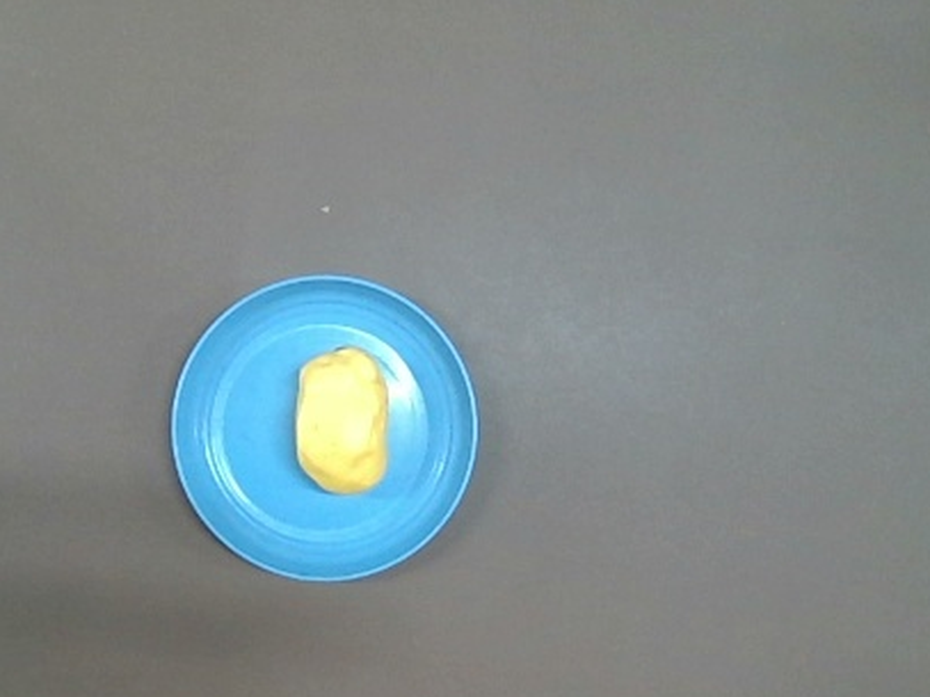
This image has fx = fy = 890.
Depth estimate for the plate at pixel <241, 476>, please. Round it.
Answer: Approximately 59 cm
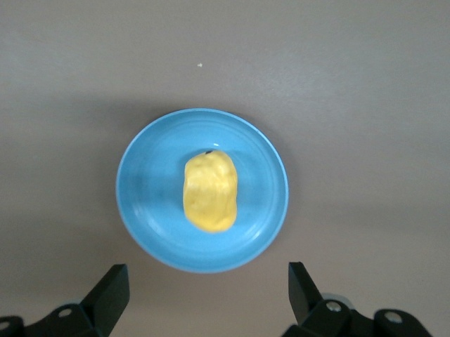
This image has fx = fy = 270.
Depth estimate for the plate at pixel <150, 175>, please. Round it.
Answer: Approximately 32 cm
